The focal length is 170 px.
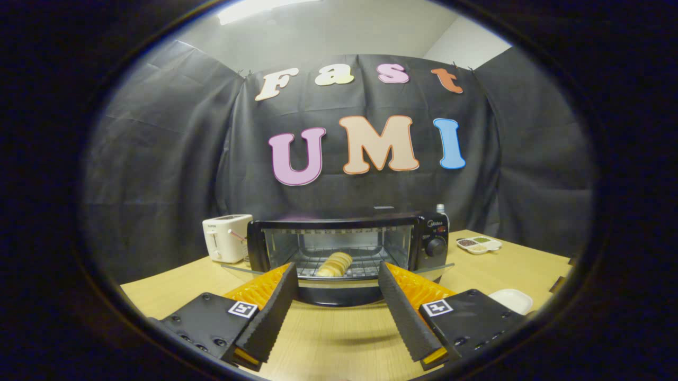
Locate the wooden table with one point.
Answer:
(339, 338)

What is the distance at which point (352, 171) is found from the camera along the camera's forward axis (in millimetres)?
733

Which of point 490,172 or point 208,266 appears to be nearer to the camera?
point 208,266

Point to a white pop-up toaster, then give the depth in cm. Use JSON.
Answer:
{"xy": [227, 236], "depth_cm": 42.4}

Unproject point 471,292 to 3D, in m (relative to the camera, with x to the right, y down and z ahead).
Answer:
(0.075, 0.064, 0.064)

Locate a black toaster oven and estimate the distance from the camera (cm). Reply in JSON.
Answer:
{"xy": [424, 236], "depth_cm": 24.7}

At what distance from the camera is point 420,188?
0.715 meters

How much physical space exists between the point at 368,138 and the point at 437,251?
0.624 m

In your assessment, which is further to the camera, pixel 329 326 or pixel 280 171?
pixel 280 171

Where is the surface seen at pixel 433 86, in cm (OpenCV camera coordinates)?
(50.9, -72.2, 67.9)

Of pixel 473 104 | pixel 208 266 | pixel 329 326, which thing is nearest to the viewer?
pixel 329 326

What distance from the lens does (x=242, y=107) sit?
31.18 inches

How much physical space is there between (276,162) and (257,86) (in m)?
0.677

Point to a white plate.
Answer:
(511, 300)

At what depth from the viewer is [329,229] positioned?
255mm

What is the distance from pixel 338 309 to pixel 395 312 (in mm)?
244

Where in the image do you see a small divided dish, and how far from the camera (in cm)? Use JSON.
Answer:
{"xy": [478, 245], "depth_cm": 46.1}

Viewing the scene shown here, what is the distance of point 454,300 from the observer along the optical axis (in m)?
0.062

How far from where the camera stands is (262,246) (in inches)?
10.14

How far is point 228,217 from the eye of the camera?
22.20 inches

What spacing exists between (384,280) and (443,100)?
101.2 cm

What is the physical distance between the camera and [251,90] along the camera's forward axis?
31.25 inches
